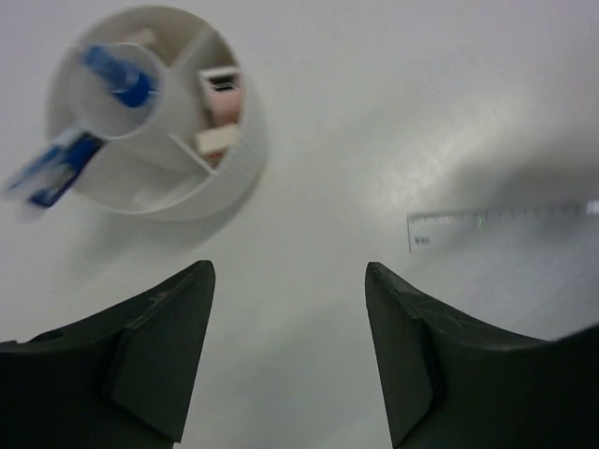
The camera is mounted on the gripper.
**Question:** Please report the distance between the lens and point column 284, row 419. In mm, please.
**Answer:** 304

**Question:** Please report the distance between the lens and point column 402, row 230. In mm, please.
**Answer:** 303

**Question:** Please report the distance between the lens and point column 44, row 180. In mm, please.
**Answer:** 219

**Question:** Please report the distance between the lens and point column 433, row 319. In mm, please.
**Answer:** 86

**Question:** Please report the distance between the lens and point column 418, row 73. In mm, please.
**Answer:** 313

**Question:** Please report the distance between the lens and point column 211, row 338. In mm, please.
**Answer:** 320

